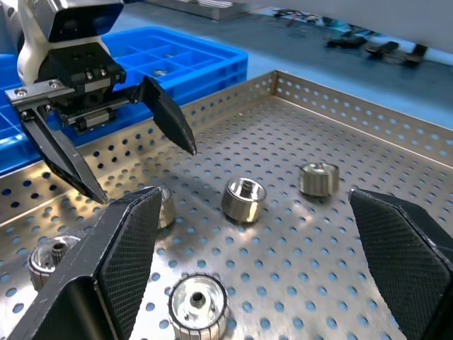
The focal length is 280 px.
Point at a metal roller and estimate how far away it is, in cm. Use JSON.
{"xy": [244, 195], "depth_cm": 23.0}
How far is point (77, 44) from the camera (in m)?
0.201
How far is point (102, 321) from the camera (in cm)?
6.1
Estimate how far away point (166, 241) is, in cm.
22.2
